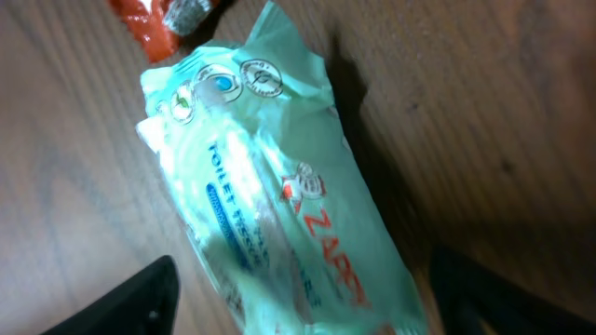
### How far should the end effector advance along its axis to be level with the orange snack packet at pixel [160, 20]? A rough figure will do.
2 in

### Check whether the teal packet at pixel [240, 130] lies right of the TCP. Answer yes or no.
no

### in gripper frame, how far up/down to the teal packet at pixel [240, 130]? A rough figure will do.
up: 2 in

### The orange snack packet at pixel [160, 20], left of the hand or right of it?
left

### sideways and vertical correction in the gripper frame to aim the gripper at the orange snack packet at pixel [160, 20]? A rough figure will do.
left: 2 in, up: 3 in

